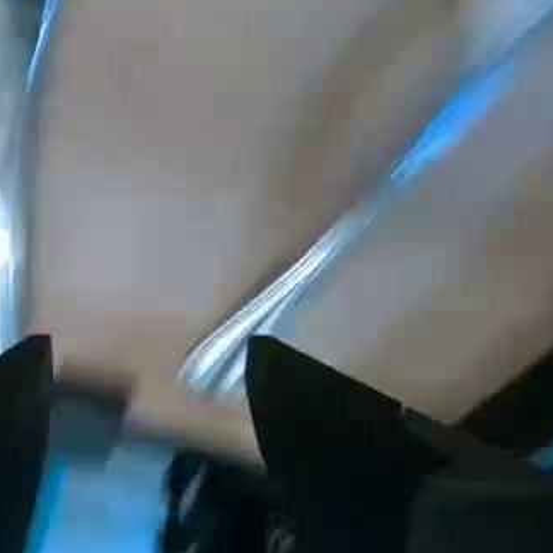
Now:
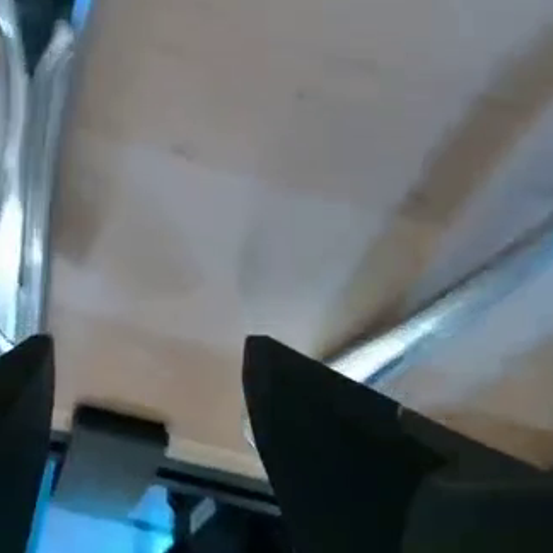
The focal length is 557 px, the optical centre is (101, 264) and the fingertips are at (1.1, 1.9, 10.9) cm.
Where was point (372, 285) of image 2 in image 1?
[265, 248]
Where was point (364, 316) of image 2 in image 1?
[261, 271]
